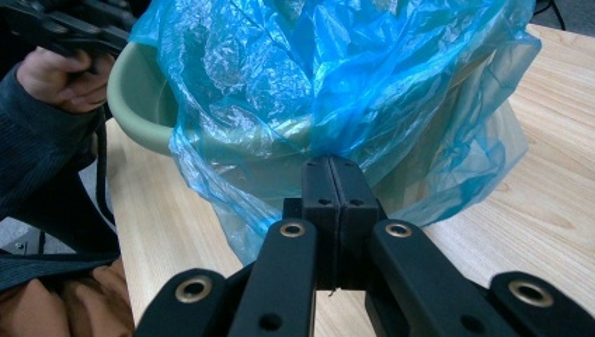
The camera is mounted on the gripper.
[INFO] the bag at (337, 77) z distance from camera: 0.105 meters
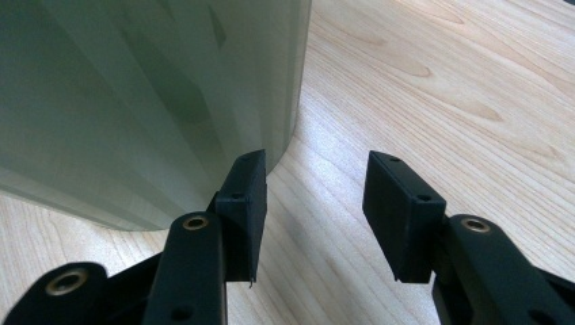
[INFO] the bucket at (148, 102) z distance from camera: 0.082 meters
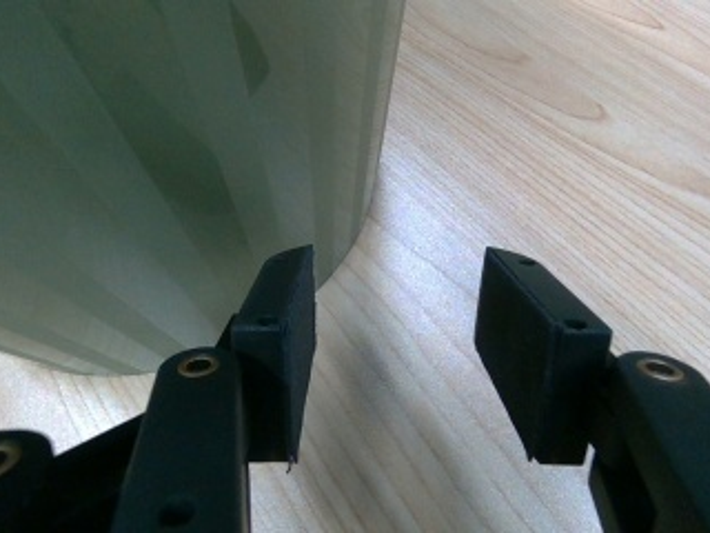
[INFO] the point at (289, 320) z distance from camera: 0.075 meters
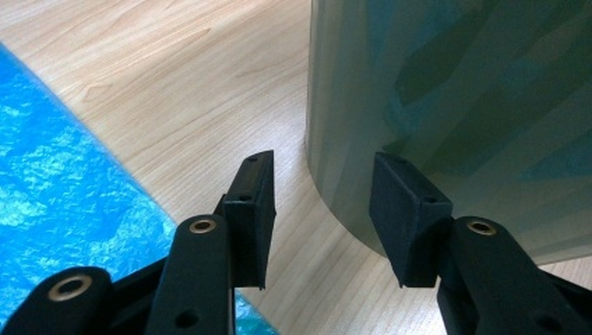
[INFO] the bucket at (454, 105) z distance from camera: 0.088 meters
